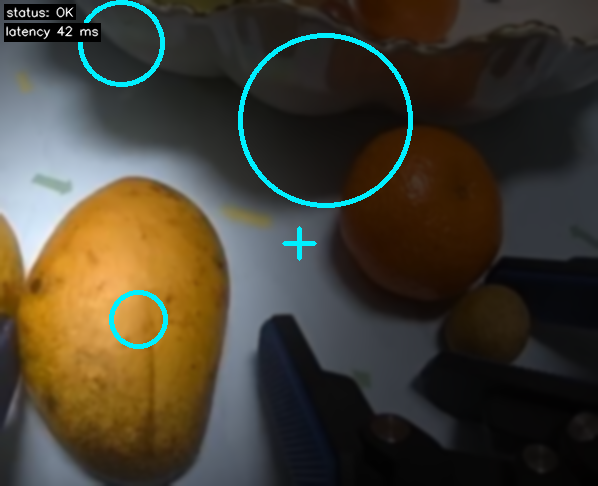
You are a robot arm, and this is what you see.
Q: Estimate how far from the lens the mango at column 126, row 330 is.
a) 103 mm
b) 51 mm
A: a
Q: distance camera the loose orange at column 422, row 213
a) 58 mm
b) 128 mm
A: b
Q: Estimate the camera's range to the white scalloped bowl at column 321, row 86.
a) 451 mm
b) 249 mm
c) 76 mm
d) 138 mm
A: d
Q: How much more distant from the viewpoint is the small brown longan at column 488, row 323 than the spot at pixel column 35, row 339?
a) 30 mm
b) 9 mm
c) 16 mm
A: a
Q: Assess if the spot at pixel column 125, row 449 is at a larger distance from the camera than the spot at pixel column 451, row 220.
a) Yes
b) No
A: b
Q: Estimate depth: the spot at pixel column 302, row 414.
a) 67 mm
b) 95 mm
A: b
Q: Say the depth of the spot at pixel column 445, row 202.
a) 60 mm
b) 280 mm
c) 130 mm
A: c
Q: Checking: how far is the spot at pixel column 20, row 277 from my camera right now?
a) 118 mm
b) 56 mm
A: a
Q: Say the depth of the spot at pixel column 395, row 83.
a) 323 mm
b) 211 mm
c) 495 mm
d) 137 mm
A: d
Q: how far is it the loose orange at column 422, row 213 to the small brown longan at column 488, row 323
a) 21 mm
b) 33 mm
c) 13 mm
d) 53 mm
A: b
